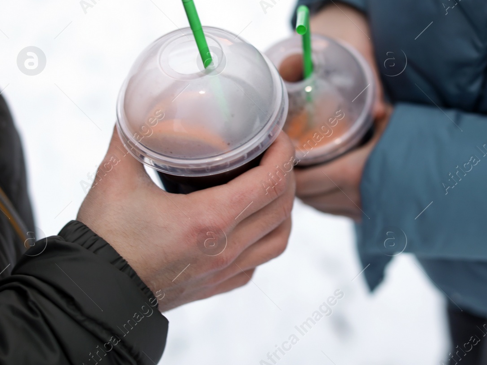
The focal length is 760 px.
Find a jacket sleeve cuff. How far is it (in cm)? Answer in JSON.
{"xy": [104, 253], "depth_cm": 44.4}
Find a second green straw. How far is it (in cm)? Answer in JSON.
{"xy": [305, 39], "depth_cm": 51.6}
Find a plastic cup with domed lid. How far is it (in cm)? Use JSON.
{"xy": [200, 109], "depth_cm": 44.5}
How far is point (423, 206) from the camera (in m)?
0.528
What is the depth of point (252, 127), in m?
0.458
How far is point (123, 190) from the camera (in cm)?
46.5
